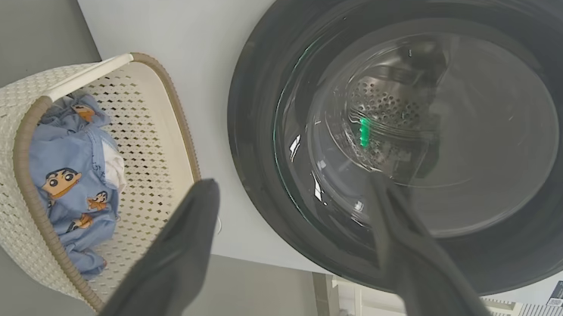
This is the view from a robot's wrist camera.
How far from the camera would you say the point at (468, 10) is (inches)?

12.5 in.

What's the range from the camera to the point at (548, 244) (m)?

0.426 m.

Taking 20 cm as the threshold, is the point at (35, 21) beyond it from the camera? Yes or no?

Yes.

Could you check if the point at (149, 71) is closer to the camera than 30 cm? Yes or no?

No.

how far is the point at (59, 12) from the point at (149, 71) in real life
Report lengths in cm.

13.5 cm.

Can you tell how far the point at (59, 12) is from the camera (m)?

0.450 m.

